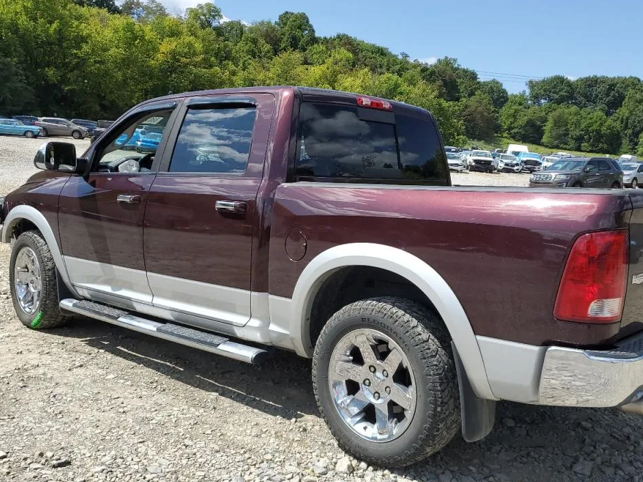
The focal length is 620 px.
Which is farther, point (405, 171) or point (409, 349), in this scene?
point (405, 171)

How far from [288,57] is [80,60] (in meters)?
23.9

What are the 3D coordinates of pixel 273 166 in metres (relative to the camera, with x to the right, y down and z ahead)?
(-0.28, -0.44, 3.71)

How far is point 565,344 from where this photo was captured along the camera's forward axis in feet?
8.29

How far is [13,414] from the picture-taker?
383 cm

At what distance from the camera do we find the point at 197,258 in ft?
13.1

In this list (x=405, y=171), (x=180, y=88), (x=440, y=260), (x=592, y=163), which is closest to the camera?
(x=440, y=260)

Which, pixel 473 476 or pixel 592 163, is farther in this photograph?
pixel 592 163

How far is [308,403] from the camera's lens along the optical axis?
4.08 metres

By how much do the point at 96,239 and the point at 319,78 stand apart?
68.6 m

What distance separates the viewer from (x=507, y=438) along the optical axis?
359 centimetres

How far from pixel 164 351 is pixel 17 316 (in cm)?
169

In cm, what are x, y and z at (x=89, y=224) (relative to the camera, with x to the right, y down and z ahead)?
(-175, -12, 486)

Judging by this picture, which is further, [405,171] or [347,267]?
[405,171]

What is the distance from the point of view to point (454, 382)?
9.58 feet

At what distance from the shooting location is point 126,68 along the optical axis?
6605cm

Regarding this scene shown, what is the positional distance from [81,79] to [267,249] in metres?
68.0

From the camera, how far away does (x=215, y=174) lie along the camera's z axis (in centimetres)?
399

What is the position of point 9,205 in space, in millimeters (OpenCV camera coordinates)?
(-2843, -319, 5898)

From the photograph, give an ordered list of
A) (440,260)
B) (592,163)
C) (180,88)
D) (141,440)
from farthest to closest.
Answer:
(180,88) > (592,163) > (141,440) > (440,260)

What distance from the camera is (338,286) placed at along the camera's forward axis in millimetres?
3561

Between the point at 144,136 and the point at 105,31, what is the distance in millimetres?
69716

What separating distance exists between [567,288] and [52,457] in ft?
8.91
